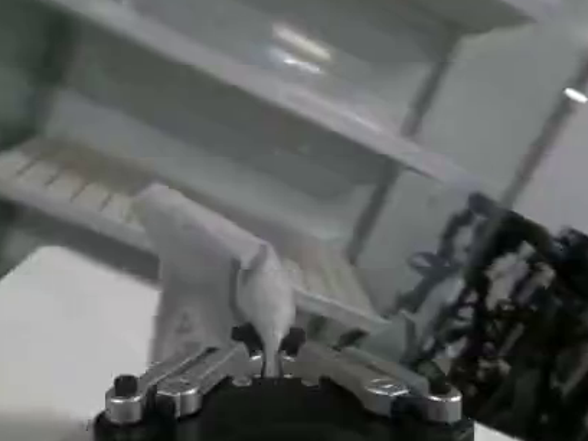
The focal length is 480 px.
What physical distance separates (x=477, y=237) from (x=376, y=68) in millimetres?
606

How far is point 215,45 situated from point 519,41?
0.706 m

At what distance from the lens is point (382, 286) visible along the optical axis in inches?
46.73

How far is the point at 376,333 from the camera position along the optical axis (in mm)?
1069

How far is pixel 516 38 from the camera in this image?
1.081m

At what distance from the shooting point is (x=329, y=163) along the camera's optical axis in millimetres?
1352

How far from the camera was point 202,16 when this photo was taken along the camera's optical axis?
119.7cm

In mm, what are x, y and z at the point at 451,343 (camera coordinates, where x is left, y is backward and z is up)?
(-390, -1244, -309)

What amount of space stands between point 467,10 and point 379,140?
17.73 inches

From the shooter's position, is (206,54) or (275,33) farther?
(275,33)

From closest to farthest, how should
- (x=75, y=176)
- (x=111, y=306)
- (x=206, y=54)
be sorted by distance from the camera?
1. (x=111, y=306)
2. (x=206, y=54)
3. (x=75, y=176)

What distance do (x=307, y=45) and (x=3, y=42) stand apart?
2.442 ft

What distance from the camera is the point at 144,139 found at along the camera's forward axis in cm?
123.6

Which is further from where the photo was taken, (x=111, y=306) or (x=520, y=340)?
(x=520, y=340)

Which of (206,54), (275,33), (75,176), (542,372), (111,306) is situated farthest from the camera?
(542,372)

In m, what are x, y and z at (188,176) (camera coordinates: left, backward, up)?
(0.294, -1.289, 0.121)

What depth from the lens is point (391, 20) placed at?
4.265ft

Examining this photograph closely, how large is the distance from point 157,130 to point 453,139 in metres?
0.735

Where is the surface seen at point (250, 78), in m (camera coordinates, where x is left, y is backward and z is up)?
(0.083, -0.880, 0.264)

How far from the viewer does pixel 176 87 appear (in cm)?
121.1

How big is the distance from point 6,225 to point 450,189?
1.104m

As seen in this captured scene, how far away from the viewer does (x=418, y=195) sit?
1200 mm

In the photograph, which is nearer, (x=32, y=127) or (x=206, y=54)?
(x=206, y=54)
